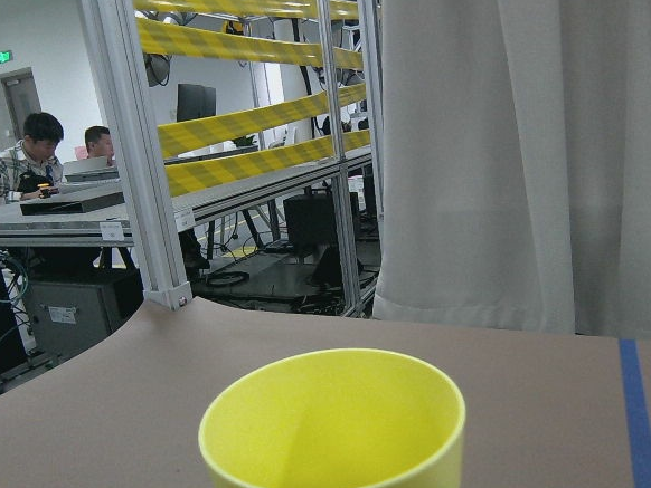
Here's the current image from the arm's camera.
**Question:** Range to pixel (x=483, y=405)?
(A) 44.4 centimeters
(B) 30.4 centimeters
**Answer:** (B)

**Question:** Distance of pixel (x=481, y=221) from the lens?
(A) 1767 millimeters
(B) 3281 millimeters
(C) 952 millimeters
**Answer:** (C)

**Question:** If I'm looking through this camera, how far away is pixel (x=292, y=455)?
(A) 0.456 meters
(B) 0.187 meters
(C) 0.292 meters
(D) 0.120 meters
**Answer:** (B)

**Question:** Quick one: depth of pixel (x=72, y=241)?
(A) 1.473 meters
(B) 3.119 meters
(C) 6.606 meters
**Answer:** (A)

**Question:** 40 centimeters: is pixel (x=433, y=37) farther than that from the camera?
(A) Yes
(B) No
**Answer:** (A)

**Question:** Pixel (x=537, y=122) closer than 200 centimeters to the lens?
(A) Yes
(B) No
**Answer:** (A)

